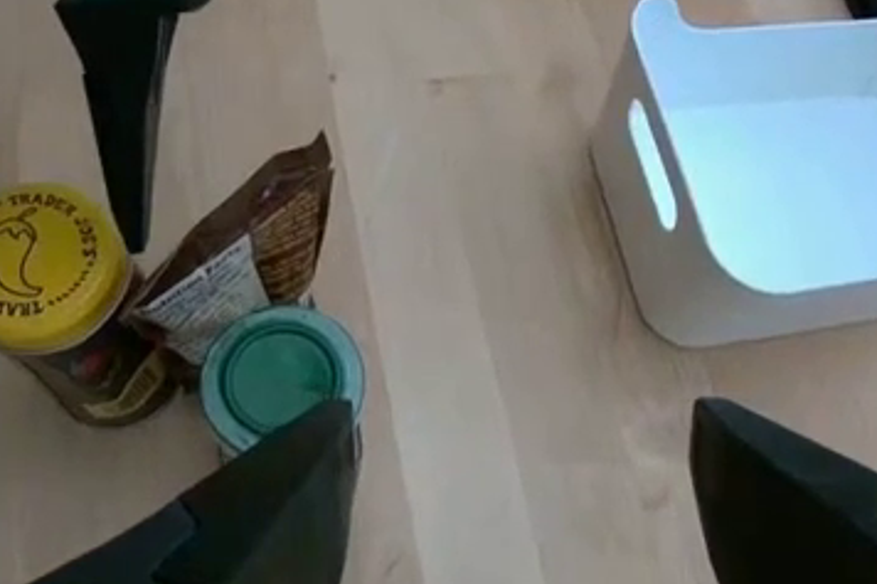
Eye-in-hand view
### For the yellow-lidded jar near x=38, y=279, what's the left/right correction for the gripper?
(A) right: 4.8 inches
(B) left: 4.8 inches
(B)

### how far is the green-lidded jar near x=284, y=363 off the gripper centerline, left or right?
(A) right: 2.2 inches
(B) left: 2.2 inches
(B)

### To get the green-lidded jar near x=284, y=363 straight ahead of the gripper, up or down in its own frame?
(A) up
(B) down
(B)

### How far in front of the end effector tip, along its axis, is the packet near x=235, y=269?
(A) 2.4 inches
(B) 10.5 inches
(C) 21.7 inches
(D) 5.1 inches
(D)

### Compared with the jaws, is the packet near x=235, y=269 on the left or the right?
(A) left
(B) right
(A)

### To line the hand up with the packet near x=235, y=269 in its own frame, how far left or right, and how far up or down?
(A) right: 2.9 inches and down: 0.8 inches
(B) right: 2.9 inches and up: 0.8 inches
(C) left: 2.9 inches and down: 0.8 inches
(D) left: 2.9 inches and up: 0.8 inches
(C)

